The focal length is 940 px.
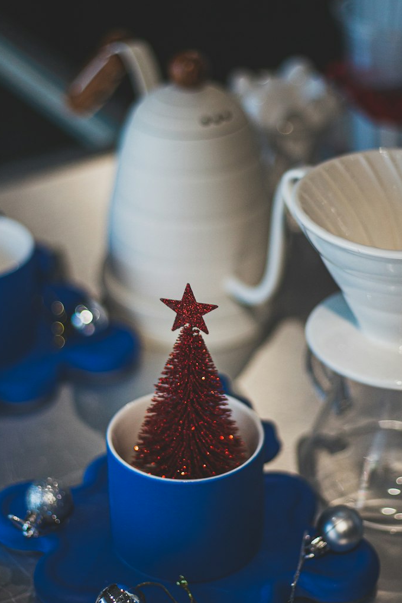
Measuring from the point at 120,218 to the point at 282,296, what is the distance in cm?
15

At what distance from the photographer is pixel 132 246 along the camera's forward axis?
0.64 metres

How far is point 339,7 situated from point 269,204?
393 millimetres

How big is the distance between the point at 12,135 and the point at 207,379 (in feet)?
2.90

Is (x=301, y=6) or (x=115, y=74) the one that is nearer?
(x=115, y=74)

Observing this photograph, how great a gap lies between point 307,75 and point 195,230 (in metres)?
0.25

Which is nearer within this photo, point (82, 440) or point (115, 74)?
point (82, 440)

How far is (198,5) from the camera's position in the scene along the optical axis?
206 centimetres

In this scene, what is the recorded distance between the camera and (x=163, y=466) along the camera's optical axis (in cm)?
46

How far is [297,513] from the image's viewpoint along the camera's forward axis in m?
0.51

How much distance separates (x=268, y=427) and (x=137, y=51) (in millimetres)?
301

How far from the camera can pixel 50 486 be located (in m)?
0.50

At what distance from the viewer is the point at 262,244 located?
646 millimetres

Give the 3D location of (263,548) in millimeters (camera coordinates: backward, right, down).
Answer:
(-489, 32, 128)

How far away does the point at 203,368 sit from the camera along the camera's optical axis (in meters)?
0.44

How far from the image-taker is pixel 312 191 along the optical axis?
1.63ft

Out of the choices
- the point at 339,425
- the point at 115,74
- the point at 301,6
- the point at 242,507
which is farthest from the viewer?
the point at 301,6

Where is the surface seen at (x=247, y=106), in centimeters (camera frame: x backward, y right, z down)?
(-75, 4, -15)

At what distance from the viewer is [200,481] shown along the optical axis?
0.43 metres

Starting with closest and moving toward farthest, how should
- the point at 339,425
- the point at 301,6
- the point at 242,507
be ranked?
the point at 242,507
the point at 339,425
the point at 301,6

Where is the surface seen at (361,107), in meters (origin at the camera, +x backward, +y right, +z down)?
(-0.90, 0.15, -0.18)

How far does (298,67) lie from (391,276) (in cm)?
42

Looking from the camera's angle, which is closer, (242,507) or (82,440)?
(242,507)
